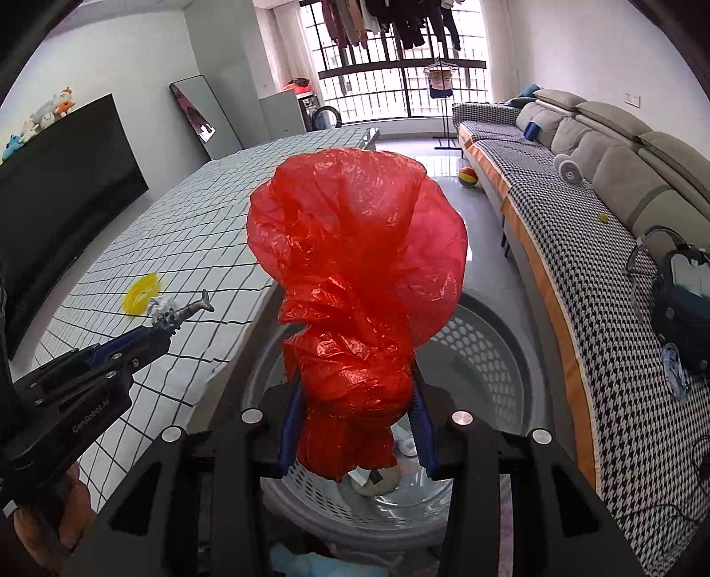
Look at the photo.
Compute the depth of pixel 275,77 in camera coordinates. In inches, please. 77.0
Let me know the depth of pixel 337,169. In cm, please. 9.7
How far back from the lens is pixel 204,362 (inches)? 8.7
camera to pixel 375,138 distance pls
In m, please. 0.715
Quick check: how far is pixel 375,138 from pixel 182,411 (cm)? 81.9
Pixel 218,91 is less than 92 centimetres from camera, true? No
